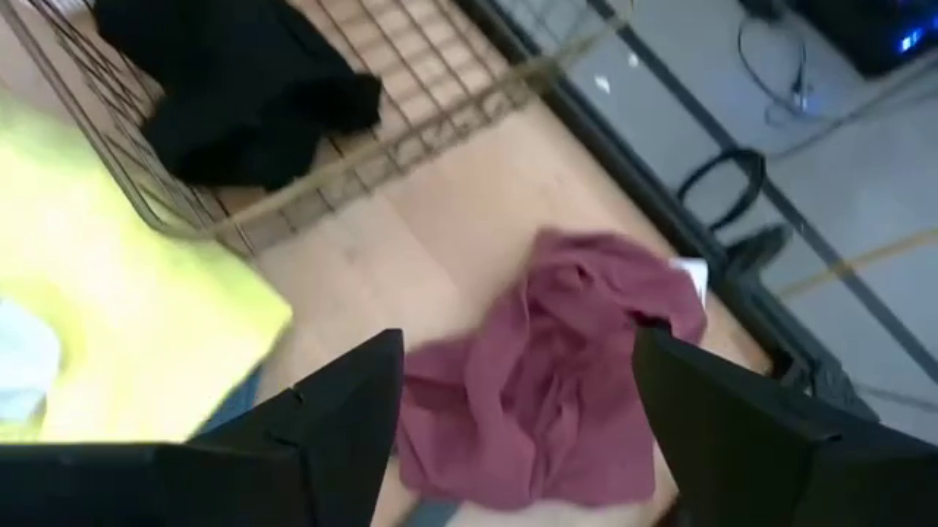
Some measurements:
Where is the maroon cloth @ (564, 382) left-right relative to the gripper fingers, and how far?
1.9 inches right
After going 10 inches forward, am I still short of the maroon cloth @ (564, 382)?
no
In the image, to point at the maroon cloth @ (564, 382), up or down for the end effector?
down
